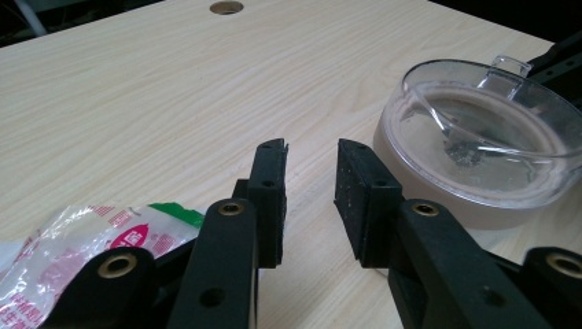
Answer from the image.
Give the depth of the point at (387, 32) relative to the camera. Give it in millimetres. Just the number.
393
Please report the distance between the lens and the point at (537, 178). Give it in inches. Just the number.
5.4
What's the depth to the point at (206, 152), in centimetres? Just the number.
24.7
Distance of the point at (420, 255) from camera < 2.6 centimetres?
No.
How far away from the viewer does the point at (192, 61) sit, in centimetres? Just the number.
33.8
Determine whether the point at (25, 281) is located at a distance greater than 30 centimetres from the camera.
No.
